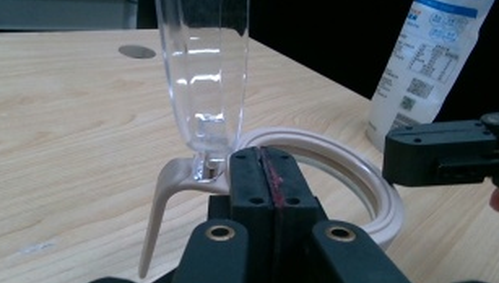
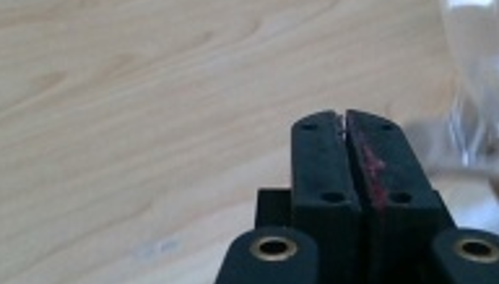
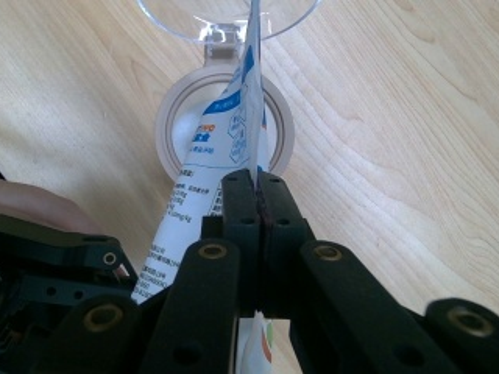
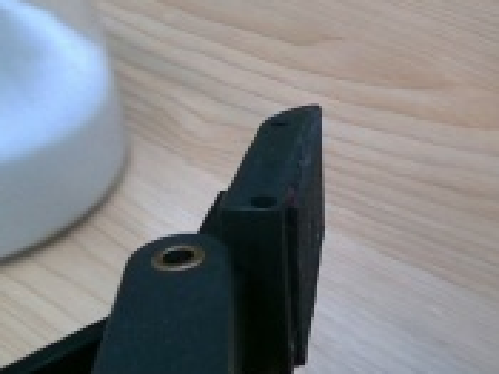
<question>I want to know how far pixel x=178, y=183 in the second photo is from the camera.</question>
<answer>23.6 cm</answer>
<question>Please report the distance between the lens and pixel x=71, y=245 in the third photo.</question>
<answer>10.8 cm</answer>
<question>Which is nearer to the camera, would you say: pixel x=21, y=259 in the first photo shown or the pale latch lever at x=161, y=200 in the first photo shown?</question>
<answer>the pale latch lever at x=161, y=200 in the first photo shown</answer>
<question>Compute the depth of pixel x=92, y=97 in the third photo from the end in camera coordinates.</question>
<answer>26.9 cm</answer>
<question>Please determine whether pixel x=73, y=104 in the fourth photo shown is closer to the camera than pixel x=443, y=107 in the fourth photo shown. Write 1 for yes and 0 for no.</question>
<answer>1</answer>
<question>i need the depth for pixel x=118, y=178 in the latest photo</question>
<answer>19.5 cm</answer>
